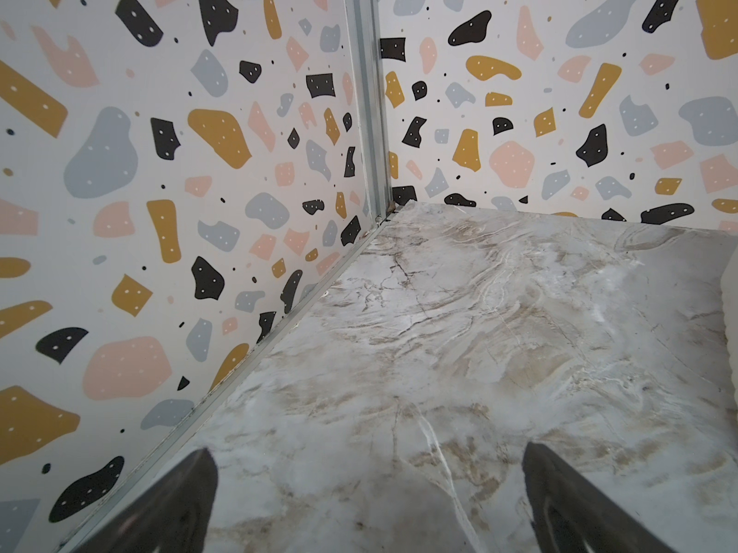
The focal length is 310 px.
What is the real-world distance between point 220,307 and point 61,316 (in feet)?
0.397

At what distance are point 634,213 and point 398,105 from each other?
0.342m

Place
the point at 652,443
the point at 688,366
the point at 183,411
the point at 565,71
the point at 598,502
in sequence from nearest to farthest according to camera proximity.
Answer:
1. the point at 598,502
2. the point at 652,443
3. the point at 688,366
4. the point at 183,411
5. the point at 565,71

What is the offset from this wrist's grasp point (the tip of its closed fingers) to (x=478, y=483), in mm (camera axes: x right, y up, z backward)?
(66, -61, -89)

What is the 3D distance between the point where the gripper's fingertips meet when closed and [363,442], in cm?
12.9

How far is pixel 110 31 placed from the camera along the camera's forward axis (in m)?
0.221

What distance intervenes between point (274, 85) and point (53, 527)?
0.402 metres

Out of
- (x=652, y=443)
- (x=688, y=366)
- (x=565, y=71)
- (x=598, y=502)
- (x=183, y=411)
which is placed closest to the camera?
(x=598, y=502)

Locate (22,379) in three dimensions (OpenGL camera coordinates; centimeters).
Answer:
(-22.6, -6.3, -20.1)

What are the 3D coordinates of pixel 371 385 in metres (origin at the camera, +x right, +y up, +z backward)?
(0.002, -0.082, -0.245)

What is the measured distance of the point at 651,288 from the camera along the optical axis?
0.953 ft

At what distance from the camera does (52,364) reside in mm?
213

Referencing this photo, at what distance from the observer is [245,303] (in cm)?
34.6

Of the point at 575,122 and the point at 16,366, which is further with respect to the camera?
the point at 575,122

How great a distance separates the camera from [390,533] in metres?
0.167

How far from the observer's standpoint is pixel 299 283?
0.419 meters

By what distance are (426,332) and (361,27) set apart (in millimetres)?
375

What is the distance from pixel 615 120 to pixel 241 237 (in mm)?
439

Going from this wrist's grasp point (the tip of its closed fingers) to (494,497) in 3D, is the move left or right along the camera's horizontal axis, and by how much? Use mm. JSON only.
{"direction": "right", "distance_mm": 73}

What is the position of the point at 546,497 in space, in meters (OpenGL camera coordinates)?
(0.046, -0.054, -0.078)

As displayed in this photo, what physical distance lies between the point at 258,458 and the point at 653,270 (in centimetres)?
39.5

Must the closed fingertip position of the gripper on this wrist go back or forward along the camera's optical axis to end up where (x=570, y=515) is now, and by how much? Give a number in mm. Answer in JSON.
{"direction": "back", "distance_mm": 23}

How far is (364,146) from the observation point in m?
0.488

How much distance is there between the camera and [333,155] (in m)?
0.439

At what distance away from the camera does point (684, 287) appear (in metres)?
0.286

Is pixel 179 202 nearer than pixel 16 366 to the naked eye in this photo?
No
